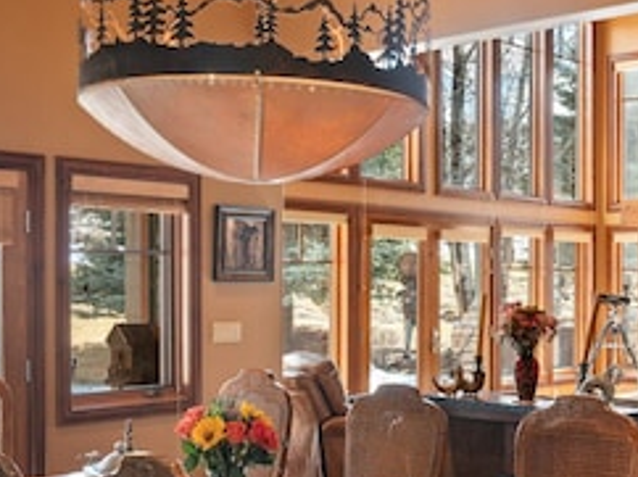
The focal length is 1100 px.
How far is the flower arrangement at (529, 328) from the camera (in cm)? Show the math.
Edge pixels: (501, 327), (557, 327)
Real size ~ 31.8 cm
Size in pixels = 557 - 501 = 56 px
Distance from the camera = focal length * real size / size in pixels = 1100 * 31.8 / 56 = 624.6 cm
